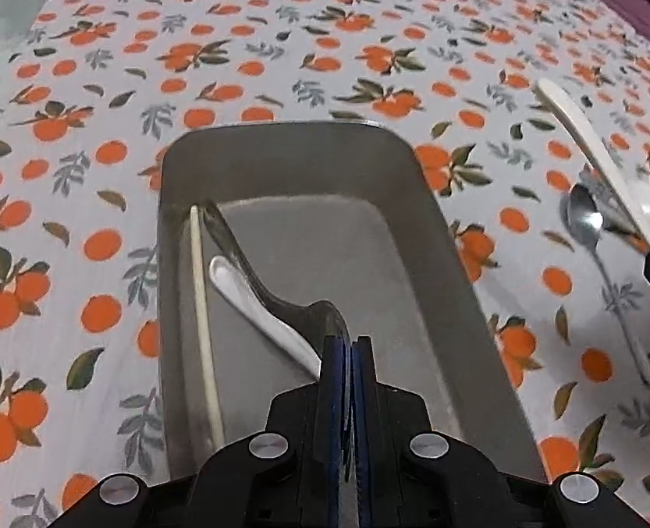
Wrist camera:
Could you estimate how far the white spoon seen at column 255, row 306 is from the camera? Use inches.

about 8.8 inches

Which is at a greater distance from the camera, pixel column 53, row 357 or pixel column 459, row 461?

pixel column 53, row 357

Looking at this photo, would you say pixel column 50, row 472 is nearer to the camera than pixel column 641, row 348?

yes

Report the depth value at pixel column 47, row 278. Use inches.

about 8.8 inches

Kindly provide the distance between the white spoon seen at column 255, row 306 and pixel column 459, row 461. Use inches.

about 6.2 inches

Checking: how far is pixel column 16, row 210 from my camera right now? Use inches.

about 9.6 inches

How far does the camera sit from pixel column 310, row 211? Use inches.

about 10.5 inches

